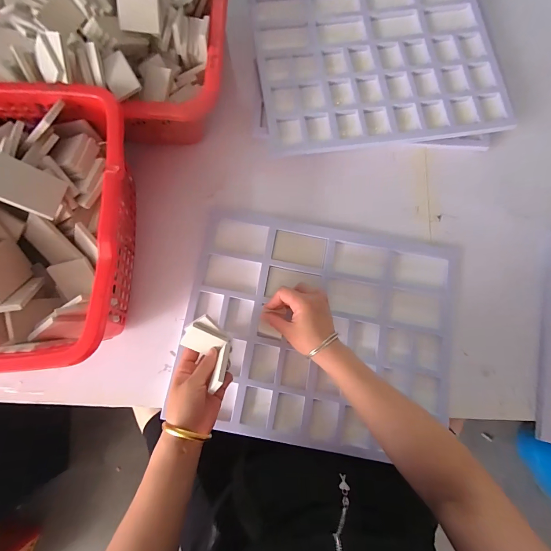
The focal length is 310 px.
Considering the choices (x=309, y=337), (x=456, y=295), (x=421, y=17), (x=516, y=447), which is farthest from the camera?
(x=516, y=447)

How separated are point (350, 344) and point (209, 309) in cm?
23.7

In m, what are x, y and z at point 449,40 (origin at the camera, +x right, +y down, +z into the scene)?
(0.314, -0.422, 0.578)

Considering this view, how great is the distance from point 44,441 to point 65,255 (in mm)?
1217

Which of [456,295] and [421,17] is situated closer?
[456,295]

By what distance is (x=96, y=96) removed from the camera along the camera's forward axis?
0.403 metres

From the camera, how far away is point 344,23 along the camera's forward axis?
0.586 m

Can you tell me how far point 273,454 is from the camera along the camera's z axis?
0.446 metres

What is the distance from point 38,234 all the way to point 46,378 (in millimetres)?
235

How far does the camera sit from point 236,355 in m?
0.487

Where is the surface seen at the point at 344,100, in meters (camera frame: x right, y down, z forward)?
(0.120, -0.304, 0.555)

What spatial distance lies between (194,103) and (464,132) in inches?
17.54

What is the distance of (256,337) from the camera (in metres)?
0.493

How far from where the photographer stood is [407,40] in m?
0.581

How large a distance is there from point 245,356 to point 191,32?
1.600ft

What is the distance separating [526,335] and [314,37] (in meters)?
0.631

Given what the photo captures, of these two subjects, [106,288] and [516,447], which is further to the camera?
[516,447]

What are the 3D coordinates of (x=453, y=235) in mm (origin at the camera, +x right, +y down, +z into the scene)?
(308, -68, 545)

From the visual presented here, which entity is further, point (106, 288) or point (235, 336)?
point (235, 336)

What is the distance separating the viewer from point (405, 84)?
22.17 inches

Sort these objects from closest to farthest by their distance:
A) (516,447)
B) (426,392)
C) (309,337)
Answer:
(309,337), (426,392), (516,447)

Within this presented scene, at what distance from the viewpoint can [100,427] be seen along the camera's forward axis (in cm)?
120.2

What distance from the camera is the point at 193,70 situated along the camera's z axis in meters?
0.489
